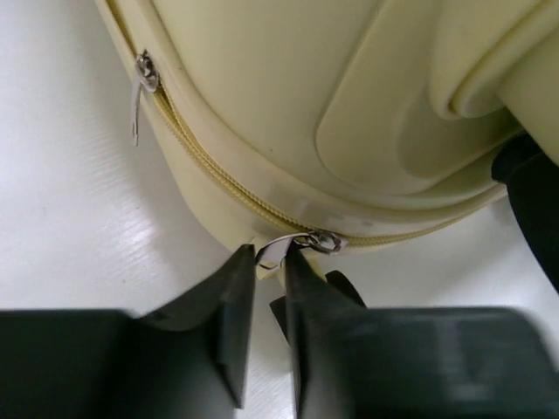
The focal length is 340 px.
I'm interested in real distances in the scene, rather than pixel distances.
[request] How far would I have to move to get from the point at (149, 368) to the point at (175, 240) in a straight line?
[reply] 188 millimetres
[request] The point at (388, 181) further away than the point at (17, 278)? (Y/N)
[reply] N
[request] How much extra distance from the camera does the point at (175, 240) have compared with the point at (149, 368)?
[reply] 181 millimetres
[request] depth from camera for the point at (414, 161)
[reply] 97 millimetres
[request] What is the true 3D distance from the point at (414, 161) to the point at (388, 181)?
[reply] 10 millimetres
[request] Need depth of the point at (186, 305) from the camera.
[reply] 83 millimetres
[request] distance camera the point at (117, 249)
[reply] 211 millimetres
